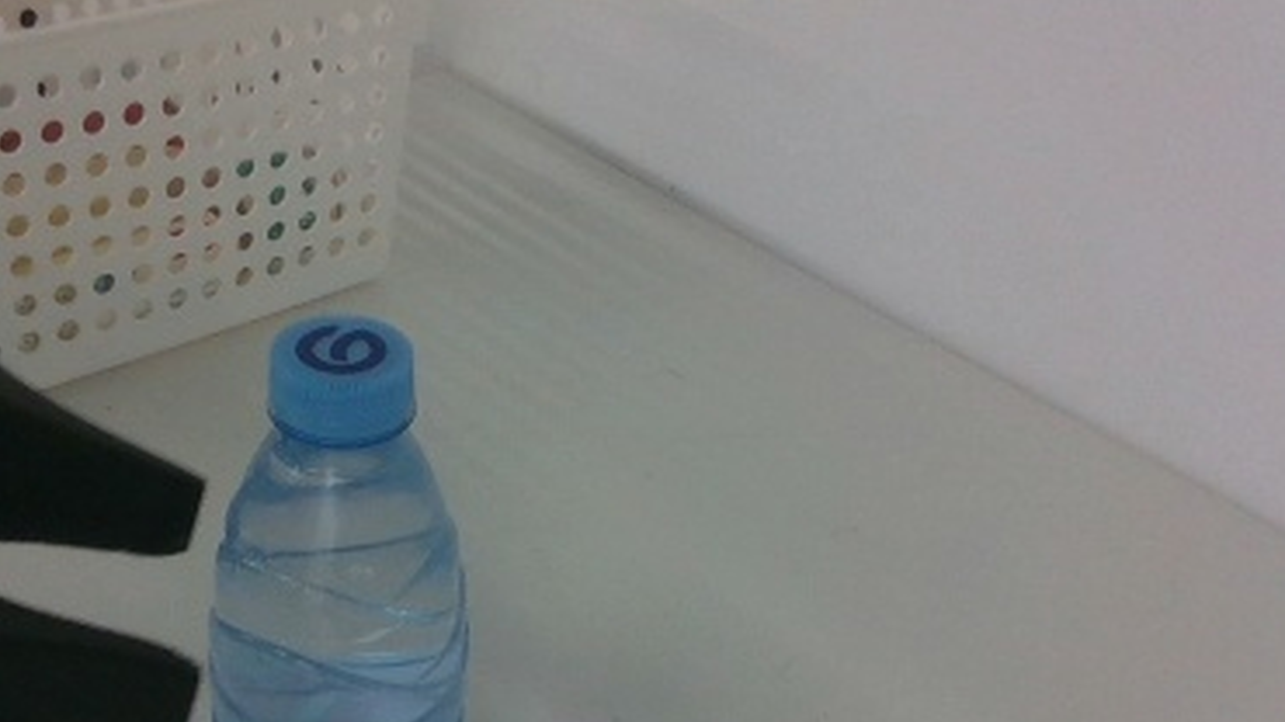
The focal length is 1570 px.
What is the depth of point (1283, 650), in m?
0.535
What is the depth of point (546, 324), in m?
0.664
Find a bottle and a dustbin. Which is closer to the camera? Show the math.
Bottle: pixel (342, 633), depth ~ 35.1 cm
Dustbin: pixel (46, 116), depth ~ 52.3 cm
Comparison: 35.1 < 52.3
Answer: bottle
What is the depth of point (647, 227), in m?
0.736
